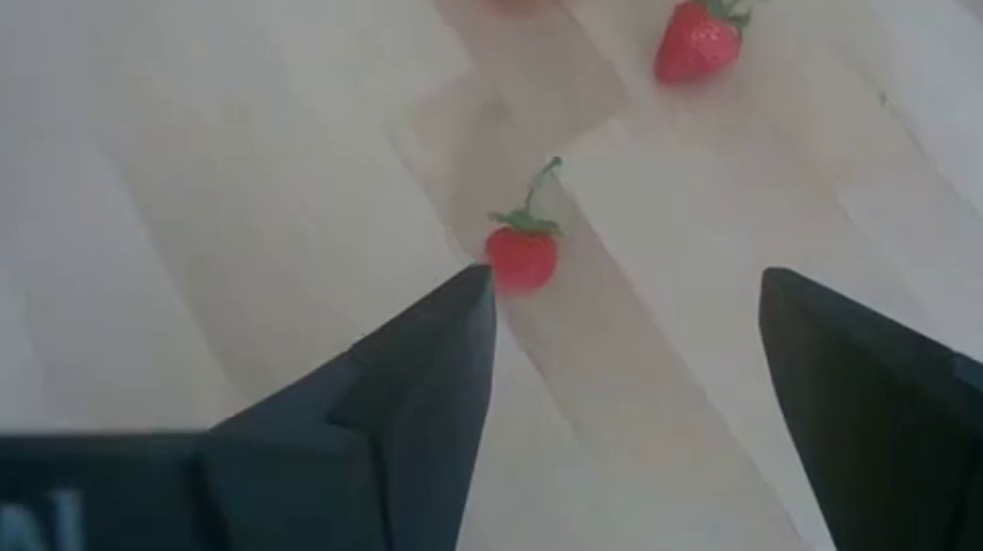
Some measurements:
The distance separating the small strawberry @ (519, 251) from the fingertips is 0.136m.
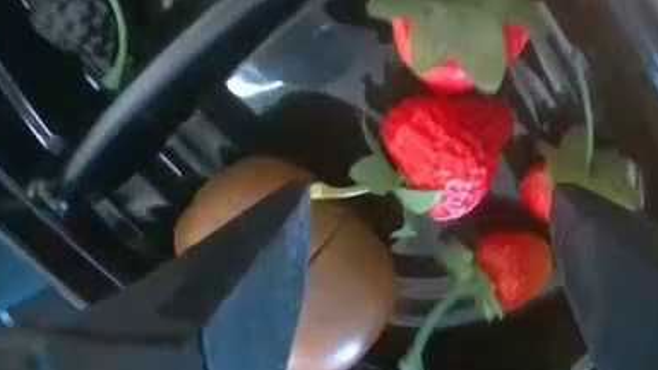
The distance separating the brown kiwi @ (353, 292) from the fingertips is 0.049m.
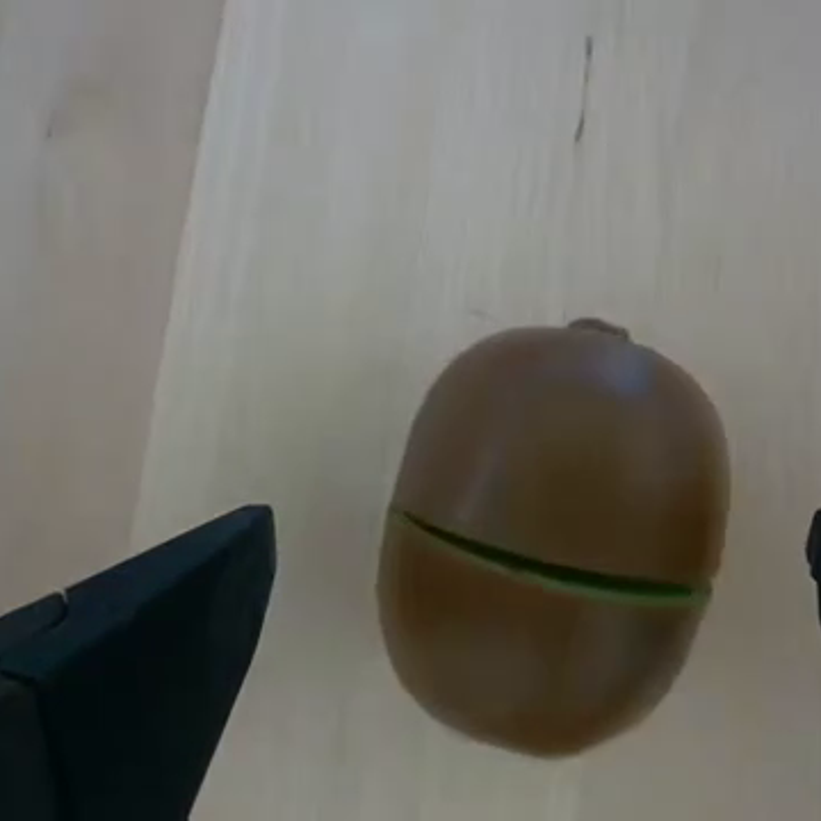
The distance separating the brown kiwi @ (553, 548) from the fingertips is 0.016m.
